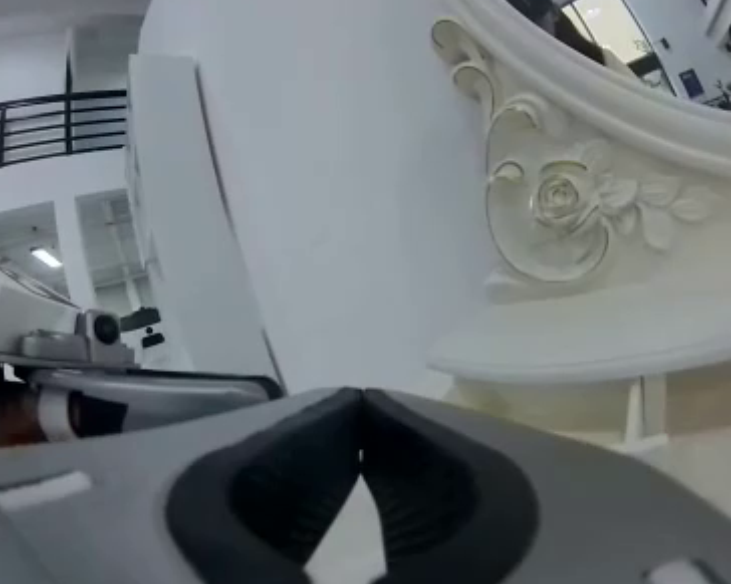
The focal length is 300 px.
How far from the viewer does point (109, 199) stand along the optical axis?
2.509 metres

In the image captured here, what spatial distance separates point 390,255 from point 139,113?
98.6 centimetres

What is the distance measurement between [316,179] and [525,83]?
42.3 centimetres

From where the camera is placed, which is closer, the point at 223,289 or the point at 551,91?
the point at 551,91

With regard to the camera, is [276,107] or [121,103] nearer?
[276,107]

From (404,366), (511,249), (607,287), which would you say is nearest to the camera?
(607,287)

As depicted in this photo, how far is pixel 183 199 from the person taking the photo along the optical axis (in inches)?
33.64

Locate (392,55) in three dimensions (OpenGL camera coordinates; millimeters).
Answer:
(40, 337, -352)

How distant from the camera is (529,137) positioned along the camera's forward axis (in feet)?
0.812

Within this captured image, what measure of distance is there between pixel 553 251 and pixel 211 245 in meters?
0.939

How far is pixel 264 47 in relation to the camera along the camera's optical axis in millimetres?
560

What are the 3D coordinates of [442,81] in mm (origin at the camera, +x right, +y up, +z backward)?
(100, 264, -319)

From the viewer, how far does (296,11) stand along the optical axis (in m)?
0.448

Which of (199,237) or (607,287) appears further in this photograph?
(199,237)

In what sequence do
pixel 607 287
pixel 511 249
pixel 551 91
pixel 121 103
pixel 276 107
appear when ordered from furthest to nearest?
1. pixel 121 103
2. pixel 276 107
3. pixel 511 249
4. pixel 607 287
5. pixel 551 91

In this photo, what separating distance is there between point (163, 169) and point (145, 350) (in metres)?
1.659

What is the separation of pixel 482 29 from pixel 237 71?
2.476ft

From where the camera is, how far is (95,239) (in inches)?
124.53

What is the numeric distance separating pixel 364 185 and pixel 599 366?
41.5 centimetres

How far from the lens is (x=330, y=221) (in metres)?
0.570

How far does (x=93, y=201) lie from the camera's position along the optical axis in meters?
2.392

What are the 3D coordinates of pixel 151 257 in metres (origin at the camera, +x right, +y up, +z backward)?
(-1.027, 0.134, -1.272)

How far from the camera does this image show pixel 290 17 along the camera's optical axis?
466 mm
